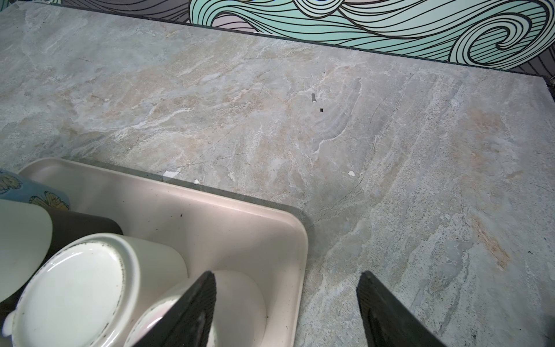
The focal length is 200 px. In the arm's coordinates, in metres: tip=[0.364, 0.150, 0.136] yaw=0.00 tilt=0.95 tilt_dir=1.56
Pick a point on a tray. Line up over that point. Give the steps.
Tray: at (224, 233)
Where the gripper would land: (282, 281)
Error right in the picture ~ -0.067 m
Error up in the picture ~ 0.047 m
Picture right, in the arm's axes = (cos(yaw), sin(yaw)) = (cos(0.00), sin(0.00)) = (1.000, 0.000)
Picture up, in the arm's axes = (-sin(yaw), cos(yaw)) = (0.000, 1.000)
Move = error right * picture right + error up * picture up = -0.067 * (1.000, 0.000) + 0.047 * (0.000, 1.000) = (-0.067, 0.047) m
Target = tip + move = (0.364, 0.150) + (-0.067, 0.047) = (0.297, 0.197) m
Distance to move = sqrt((-0.067)**2 + 0.047**2) = 0.082 m
Lined up before the move (within 0.02 m)? 0.082 >= 0.02, so no
